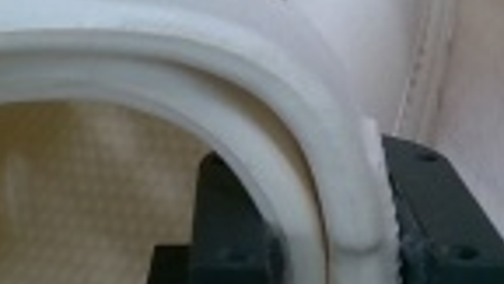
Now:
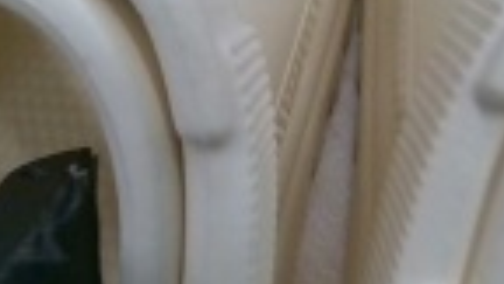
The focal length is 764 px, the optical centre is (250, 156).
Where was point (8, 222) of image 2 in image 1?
on the gripper
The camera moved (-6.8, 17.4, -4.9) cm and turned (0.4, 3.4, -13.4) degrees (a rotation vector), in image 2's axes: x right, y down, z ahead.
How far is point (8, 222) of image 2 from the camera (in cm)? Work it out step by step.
Match in image 1: it moves with the camera, so can't triangulate
Depth ≈ 7.9 cm
